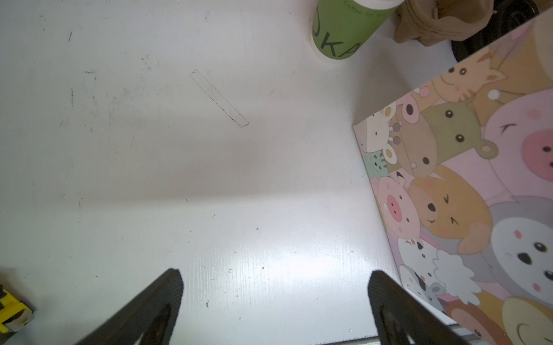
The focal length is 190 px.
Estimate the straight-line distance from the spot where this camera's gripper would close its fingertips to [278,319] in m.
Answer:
0.179

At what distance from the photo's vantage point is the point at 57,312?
20.6 centimetres

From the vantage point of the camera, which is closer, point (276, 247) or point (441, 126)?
point (441, 126)

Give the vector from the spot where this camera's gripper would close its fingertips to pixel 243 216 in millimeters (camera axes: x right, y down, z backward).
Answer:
(-39, -1, -141)

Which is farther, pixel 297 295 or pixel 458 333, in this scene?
pixel 458 333

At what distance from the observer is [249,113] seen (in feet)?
0.799

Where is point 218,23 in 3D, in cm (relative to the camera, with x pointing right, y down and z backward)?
(-7.4, -17.9, -24.7)

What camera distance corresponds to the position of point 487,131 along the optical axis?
121 mm

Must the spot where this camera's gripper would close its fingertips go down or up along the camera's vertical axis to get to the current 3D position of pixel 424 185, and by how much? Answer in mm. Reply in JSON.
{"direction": "up", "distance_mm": 40}

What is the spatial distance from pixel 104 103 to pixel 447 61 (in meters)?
0.459

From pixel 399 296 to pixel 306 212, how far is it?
169 mm

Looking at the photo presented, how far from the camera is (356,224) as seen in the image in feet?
0.820

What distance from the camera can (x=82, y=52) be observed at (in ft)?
0.742

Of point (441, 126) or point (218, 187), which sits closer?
point (441, 126)

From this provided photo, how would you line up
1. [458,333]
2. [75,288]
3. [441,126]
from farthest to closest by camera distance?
1. [458,333]
2. [75,288]
3. [441,126]

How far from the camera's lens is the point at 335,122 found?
25.6cm

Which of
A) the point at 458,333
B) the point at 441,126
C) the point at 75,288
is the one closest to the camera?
the point at 441,126

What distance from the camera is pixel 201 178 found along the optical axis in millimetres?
232

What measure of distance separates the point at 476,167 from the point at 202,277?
26.9cm

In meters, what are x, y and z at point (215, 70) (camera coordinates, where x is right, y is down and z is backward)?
(-0.076, -0.120, -0.242)

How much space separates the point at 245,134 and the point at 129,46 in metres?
0.170

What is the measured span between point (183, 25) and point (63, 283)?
0.309 metres

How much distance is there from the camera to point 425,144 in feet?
0.530

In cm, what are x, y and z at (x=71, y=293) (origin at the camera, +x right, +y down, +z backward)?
(-22.2, 12.3, -20.9)

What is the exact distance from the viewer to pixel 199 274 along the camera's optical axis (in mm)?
225

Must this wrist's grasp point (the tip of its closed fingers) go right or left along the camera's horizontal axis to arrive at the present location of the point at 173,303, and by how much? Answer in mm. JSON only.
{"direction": "left", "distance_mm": 47}

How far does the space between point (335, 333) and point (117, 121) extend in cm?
35.5
